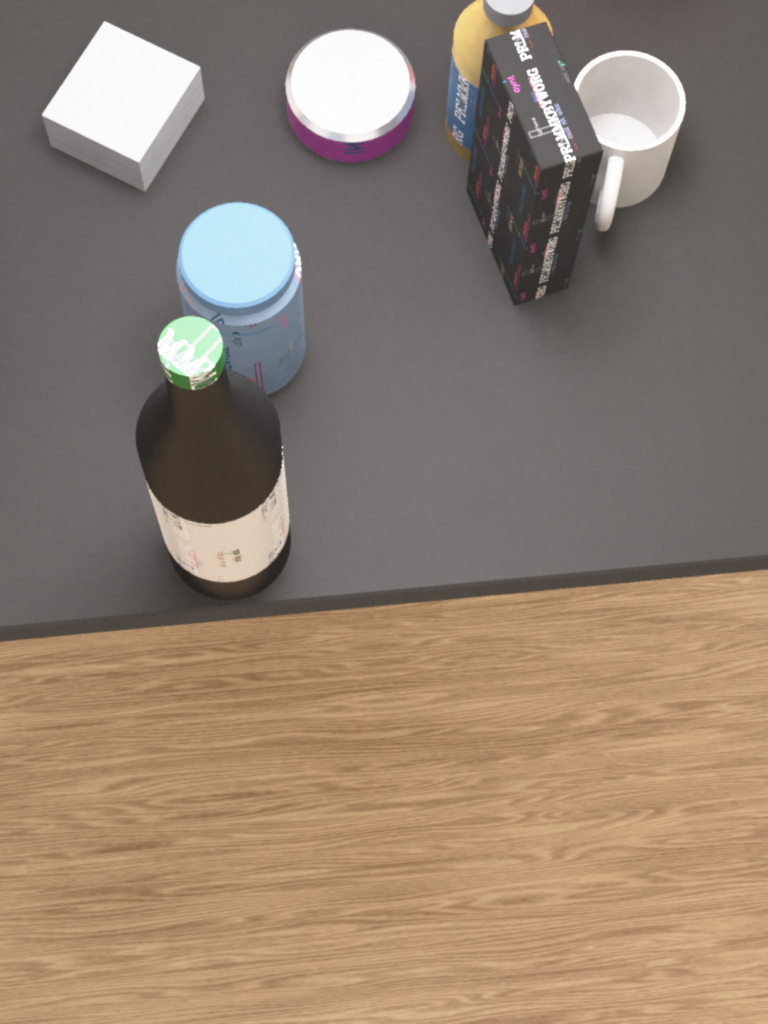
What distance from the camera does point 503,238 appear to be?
3.856 ft

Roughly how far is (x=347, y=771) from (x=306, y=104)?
923 mm

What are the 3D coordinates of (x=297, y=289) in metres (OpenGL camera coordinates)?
(-0.050, 0.129, -1.084)

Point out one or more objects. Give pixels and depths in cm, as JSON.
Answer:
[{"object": "can", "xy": [350, 95], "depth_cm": 121.5}, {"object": "mug", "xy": [630, 116], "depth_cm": 124.9}]

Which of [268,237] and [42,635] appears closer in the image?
[268,237]

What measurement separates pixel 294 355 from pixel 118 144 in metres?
0.184

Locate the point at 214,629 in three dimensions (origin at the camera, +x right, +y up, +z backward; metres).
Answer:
(-0.182, -0.126, -2.009)

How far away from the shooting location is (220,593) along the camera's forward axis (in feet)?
3.704

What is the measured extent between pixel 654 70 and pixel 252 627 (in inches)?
38.15

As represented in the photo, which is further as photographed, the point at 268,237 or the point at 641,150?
the point at 641,150

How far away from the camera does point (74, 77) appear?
1.209 metres

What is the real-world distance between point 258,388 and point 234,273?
0.362ft

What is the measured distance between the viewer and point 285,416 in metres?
1.181

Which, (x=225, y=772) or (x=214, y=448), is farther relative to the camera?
(x=225, y=772)

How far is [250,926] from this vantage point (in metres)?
1.910

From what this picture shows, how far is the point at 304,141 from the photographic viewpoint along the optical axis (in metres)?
1.233

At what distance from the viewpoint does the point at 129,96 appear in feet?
3.956

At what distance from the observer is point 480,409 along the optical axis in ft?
3.888
